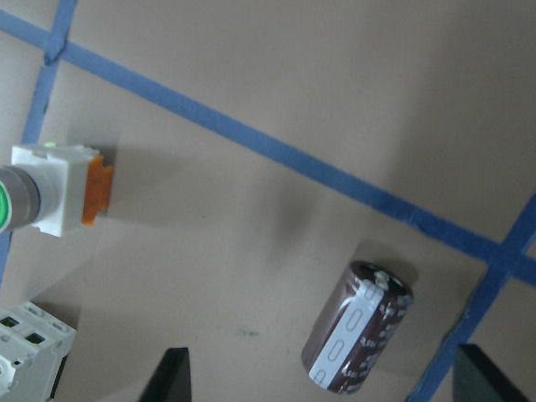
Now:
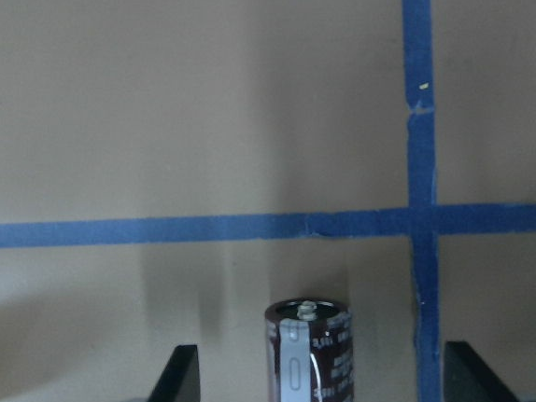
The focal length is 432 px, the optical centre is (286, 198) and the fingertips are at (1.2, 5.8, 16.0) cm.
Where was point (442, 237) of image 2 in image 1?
[513, 278]
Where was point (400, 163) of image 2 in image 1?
[515, 208]
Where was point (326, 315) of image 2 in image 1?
[396, 292]
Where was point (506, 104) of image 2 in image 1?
out of view
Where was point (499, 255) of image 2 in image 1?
out of view
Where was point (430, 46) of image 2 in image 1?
out of view
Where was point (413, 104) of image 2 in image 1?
out of view
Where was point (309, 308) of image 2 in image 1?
[383, 278]
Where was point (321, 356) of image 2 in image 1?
[380, 318]
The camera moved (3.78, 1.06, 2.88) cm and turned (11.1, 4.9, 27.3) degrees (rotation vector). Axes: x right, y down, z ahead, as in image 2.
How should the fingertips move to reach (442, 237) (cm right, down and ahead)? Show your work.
In image 1: (513, 278)
Lens distortion: small
With the camera's turn undone = (513, 278) rotated by (-11.1, -4.9, -27.3) degrees = (505, 254)
Disparity in x = 505 - 442 = 63 px
Pixels from centre = 505 - 286 = 219 px
Depth = (focal length * move right - pixels from centre * move ahead) / disparity = (432 * 3.78 - 219 * 2.88) / 63 = (1632.96 - 630.72) / 63 = 1002.24 / 63 = 15.9 cm
Right of the camera = (x - centre x) * depth / focal length = (442 - 286) * 15.9 / 432 = 5.7 cm
Down from the camera = (y - centre y) * depth / focal length = (237 - 198) * 15.9 / 432 = 1.4 cm
Offset = (right, down, depth) - fingertips = (5.7, 1.4, 15.9) - (1.2, 5.8, 16.0) = (4.5, -4.4, -0.1) cm
Would closing now pinch that exact spot? no
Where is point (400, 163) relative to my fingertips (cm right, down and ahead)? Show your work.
In image 1: (515, 208)
Lens distortion: small
With the camera's turn undone = (515, 208) rotated by (-11.1, -4.9, -27.3) degrees = (470, 193)
Disparity in x = 470 - 400 = 70 px
Pixels from centre = 470 - 286 = 184 px
Depth = (focal length * move right - pixels from centre * move ahead) / disparity = (432 * 3.78 - 184 * 2.88) / 70 = (1632.96 - 529.92) / 70 = 1103.04 / 70 = 15.8 cm
Right of the camera = (x - centre x) * depth / focal length = (400 - 286) * 15.8 / 432 = 4.2 cm
Down from the camera = (y - centre y) * depth / focal length = (163 - 198) * 15.8 / 432 = -1.3 cm
Offset = (right, down, depth) - fingertips = (4.2, -1.3, 15.8) - (1.2, 5.8, 16.0) = (3.0, -7.1, -0.2) cm
Would closing now pinch that exact spot? no
